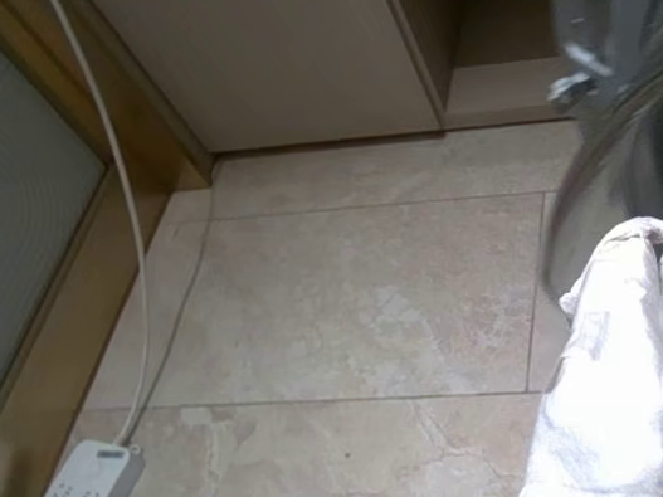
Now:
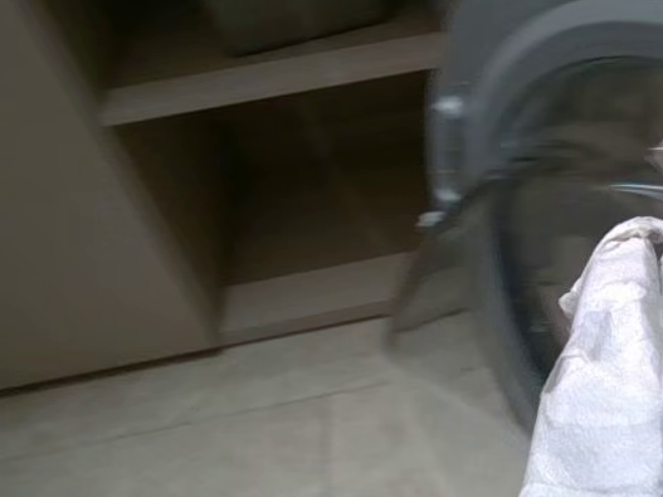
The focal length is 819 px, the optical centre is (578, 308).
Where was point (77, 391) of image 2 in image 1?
[310, 160]
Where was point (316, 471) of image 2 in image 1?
[528, 267]
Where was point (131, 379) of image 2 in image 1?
[359, 153]
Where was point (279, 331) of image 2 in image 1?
[501, 120]
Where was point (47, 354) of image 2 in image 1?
[285, 120]
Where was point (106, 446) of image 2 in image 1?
[334, 215]
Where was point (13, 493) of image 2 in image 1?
[254, 249]
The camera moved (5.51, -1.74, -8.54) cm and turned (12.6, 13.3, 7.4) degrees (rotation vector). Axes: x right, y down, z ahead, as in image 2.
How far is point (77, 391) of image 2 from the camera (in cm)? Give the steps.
Match in image 1: (310, 160)
Lens distortion: small
Corrected for the turn = (310, 160) rotated by (-12.6, -13.3, -7.4) degrees = (75, 388)
Parallax in y = 388 - 391 = -3 px, too small to triangulate
Depth by eye ≈ 146.1 cm
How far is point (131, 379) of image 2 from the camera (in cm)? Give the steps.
Match in image 1: (359, 153)
Lens distortion: small
Corrected for the turn = (359, 153) rotated by (-12.6, -13.3, -7.4) degrees = (134, 374)
Parallax in y = 374 - 379 = -5 px, too small to triangulate
Depth by eye ≈ 146.4 cm
